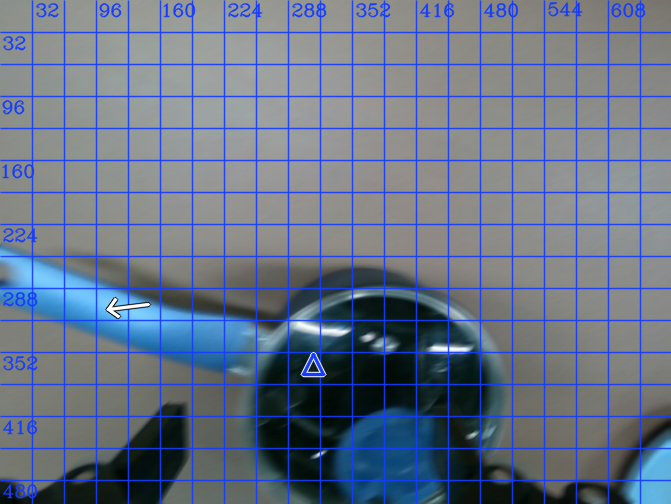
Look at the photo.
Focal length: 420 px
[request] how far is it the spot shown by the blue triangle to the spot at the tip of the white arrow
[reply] Around 0.124 m.
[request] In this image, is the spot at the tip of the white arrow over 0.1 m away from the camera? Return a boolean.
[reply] True
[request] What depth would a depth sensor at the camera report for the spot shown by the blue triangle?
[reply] Around 0.261 m.
